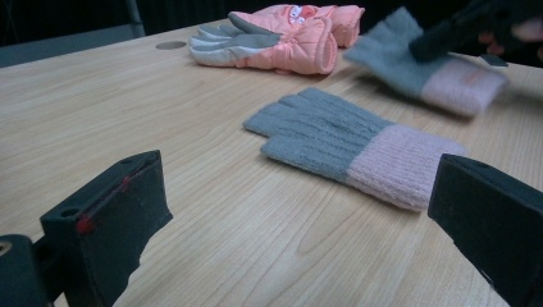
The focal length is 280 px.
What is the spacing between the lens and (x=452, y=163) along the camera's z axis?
83 millimetres

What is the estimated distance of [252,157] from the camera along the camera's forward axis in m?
0.21

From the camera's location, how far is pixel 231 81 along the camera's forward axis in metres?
0.33

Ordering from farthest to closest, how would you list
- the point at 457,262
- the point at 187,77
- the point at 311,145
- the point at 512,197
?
1. the point at 187,77
2. the point at 311,145
3. the point at 457,262
4. the point at 512,197

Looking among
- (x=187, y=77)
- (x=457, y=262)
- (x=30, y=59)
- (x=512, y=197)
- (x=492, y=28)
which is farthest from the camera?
(x=30, y=59)

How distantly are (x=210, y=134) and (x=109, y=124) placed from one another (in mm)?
98

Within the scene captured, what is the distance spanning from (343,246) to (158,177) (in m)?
0.11

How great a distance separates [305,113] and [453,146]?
0.12m

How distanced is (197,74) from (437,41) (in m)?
0.27

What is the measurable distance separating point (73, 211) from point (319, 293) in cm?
10.9

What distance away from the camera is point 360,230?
15.8cm

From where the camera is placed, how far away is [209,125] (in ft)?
0.82

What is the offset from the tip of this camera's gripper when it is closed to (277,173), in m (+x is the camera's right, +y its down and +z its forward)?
(-0.006, 0.006, 0.085)

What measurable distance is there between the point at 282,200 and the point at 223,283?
6.3 cm

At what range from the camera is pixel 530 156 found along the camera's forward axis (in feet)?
0.70

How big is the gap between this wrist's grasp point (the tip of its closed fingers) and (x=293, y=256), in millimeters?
56

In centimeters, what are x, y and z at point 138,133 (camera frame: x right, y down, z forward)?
(-11.5, -1.8, 24.1)

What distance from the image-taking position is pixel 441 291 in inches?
5.12

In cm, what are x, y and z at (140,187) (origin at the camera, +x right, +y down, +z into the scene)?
(-3.7, 0.9, 7.7)

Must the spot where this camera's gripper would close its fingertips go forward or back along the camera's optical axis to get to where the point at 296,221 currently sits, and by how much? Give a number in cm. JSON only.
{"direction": "forward", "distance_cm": 5.0}

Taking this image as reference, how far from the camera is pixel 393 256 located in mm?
145

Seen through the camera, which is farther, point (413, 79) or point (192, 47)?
point (192, 47)

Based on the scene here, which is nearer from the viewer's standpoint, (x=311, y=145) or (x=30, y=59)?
(x=311, y=145)

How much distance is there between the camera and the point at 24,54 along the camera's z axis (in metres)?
1.24

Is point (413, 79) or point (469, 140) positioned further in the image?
point (413, 79)

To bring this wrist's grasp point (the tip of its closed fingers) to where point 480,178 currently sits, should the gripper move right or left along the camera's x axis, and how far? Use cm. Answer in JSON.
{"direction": "right", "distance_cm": 4.7}

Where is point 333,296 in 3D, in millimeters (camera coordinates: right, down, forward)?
(29, 66, 129)
